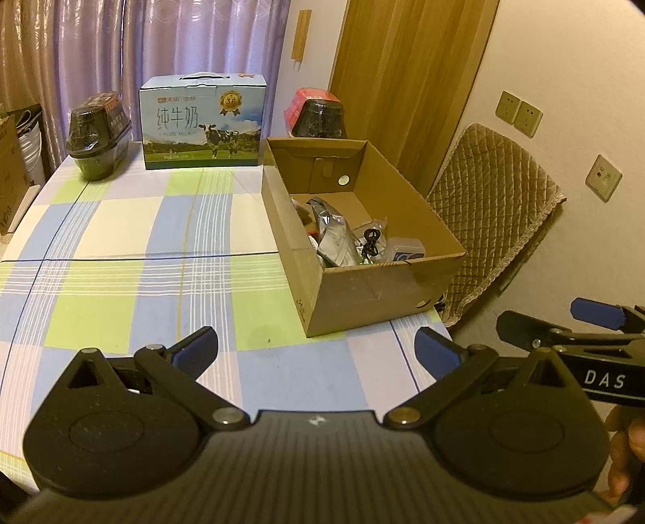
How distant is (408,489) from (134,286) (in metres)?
0.458

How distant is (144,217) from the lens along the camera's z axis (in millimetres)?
499

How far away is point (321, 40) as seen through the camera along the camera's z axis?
2.504ft

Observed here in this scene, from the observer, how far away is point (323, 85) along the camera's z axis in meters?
0.783

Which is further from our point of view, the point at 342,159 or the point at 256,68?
the point at 256,68

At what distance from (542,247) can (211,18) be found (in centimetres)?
163.9

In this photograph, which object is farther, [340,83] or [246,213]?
[340,83]

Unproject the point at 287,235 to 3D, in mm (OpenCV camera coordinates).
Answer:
(-42, -30, 424)

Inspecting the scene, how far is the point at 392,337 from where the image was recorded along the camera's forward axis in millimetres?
414

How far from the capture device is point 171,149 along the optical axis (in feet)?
1.930

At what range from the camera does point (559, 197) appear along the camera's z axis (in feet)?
1.819

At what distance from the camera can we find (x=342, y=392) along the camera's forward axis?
341 mm

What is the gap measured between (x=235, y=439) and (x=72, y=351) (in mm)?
401

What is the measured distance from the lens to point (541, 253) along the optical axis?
0.675 m

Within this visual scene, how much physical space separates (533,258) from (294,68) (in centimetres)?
110.8

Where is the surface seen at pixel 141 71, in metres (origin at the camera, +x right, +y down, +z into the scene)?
(-0.885, -0.935, 1.112)

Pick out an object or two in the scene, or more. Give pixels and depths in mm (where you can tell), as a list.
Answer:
- black cable (371,239)
- quilted chair (496,209): 751 mm
- milk carton (201,125): 570 mm
- checked table (133,250): 439 mm
- open cardboard box (387,298): 378 mm
- small clear case (407,250)

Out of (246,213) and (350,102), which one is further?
(350,102)
